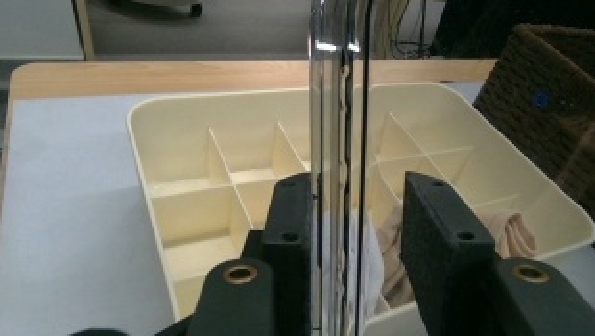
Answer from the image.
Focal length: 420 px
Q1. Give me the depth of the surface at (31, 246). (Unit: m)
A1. 0.28 m

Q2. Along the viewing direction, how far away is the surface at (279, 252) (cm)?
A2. 7 cm

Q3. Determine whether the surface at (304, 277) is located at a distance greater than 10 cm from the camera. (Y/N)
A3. N

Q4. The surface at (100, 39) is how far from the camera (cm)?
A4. 160 cm

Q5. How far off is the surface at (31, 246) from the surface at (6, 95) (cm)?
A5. 127 cm

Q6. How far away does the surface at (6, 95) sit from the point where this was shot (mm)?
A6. 1301 mm

